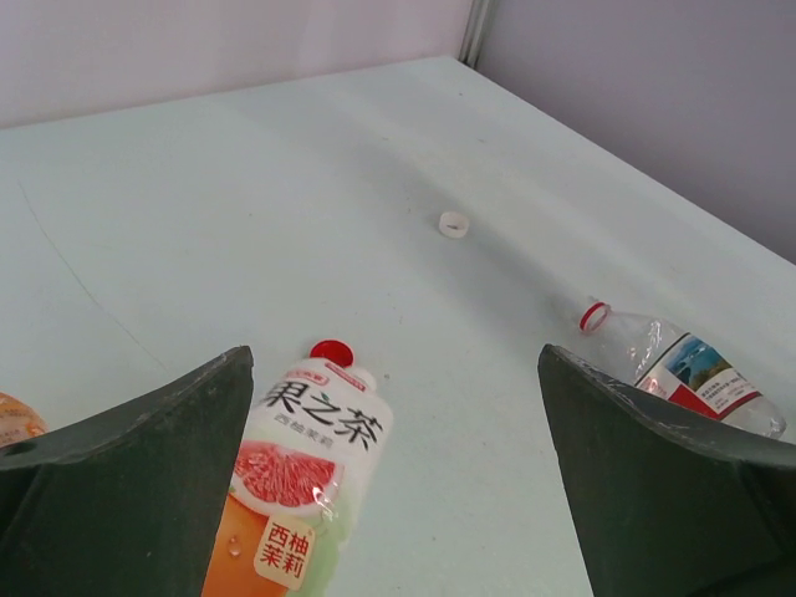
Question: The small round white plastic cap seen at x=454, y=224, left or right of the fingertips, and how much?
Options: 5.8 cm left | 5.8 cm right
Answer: 5.8 cm right

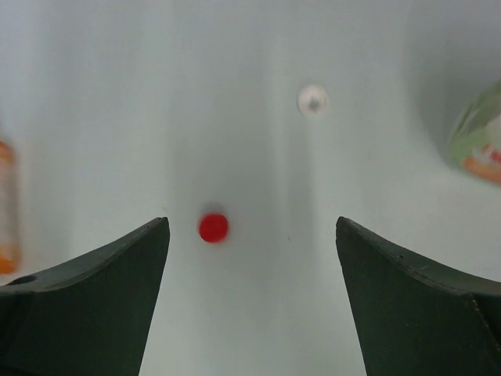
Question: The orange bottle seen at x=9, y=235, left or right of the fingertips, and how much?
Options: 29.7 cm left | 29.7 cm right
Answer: 29.7 cm left

